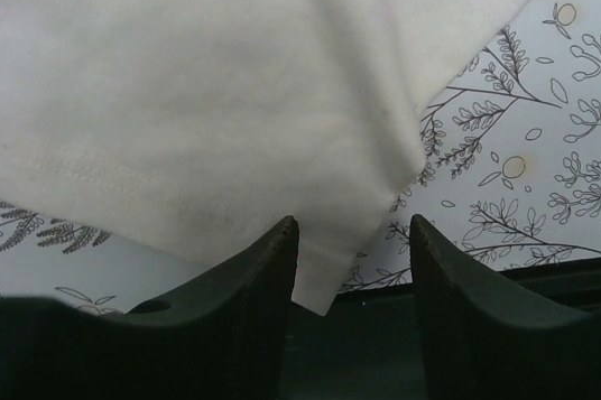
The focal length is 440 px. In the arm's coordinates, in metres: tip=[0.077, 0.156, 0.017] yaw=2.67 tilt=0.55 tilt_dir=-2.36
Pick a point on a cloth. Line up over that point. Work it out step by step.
Cloth: pixel (223, 64)
Where the gripper would land: (350, 218)
Gap right in the picture ≈ -0.038 m
Gap up in the picture ≈ 0.054 m
Picture right, in the arm's axes = (cos(yaw), sin(yaw)) = (cos(2.67), sin(2.67)) = (-0.891, 0.454)
Picture up, in the arm's axes = (-sin(yaw), cos(yaw)) = (-0.454, -0.891)
Move = gap right · picture right + gap up · picture up = -0.038 · (-0.891, 0.454) + 0.054 · (-0.454, -0.891) = (0.009, -0.065) m
Target = tip + move = (0.077, 0.156) + (0.009, -0.065) = (0.086, 0.091) m
Distance to move = √(0.009² + (-0.065)²) = 0.066 m
Lined up before the move (within 0.02 m)? 0.066 ≥ 0.02, so no
